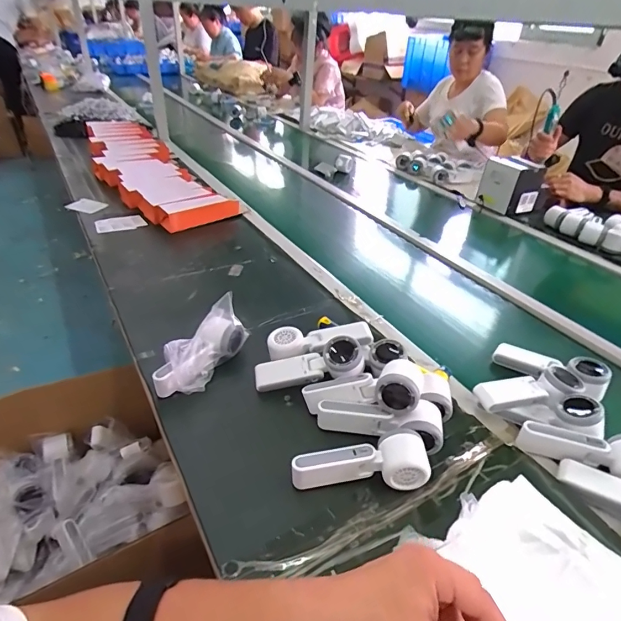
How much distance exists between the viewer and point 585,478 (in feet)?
1.751

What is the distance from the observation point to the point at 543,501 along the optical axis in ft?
1.483

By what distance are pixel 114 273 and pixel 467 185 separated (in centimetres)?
123.8

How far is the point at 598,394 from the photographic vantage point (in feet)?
2.161

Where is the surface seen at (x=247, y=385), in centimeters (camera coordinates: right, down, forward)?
(-9.9, 11.7, 66.5)

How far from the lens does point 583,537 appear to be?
1.415 ft

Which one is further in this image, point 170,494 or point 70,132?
point 70,132

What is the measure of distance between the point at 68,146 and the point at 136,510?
1.545 metres

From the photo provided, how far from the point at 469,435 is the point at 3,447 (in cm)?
85.9

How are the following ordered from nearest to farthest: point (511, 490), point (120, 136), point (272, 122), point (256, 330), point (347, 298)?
point (511, 490) → point (256, 330) → point (347, 298) → point (120, 136) → point (272, 122)

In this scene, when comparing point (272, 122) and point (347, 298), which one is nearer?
point (347, 298)

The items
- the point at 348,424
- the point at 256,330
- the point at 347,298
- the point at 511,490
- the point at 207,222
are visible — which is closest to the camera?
the point at 511,490

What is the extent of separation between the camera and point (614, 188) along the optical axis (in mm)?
1399

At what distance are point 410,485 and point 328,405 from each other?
148 millimetres

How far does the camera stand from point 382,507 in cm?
51.1

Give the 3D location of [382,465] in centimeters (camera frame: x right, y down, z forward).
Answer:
(8.9, 19.1, 52.3)

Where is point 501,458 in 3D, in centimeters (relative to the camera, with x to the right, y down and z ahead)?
(25.2, 19.6, 56.0)

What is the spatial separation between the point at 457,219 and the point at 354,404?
4.707 ft

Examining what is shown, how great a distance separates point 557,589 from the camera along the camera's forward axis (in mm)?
396

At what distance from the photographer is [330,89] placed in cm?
250.1

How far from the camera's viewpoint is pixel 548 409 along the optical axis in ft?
2.036

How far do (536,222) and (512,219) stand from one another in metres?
0.118

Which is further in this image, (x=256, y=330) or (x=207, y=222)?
(x=207, y=222)
